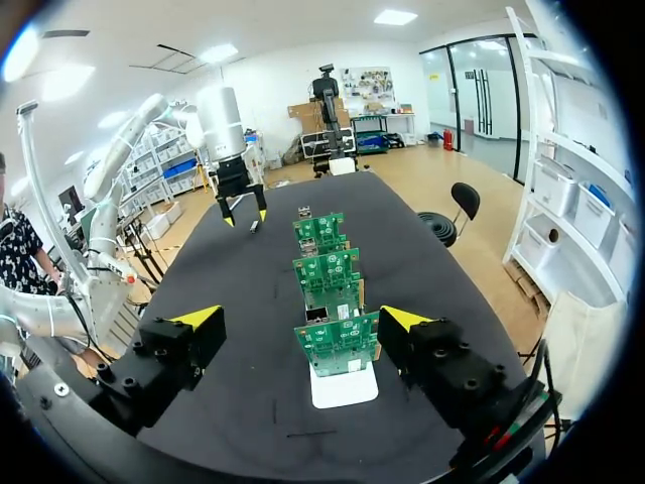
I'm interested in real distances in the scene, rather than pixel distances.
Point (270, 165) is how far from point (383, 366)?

3.91 m

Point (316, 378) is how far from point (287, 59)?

4.37 m

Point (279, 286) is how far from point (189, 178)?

4.54 m

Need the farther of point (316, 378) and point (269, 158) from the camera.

point (269, 158)

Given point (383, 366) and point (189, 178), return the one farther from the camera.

point (189, 178)

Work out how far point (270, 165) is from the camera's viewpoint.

3.76 m

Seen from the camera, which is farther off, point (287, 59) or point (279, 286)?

point (287, 59)

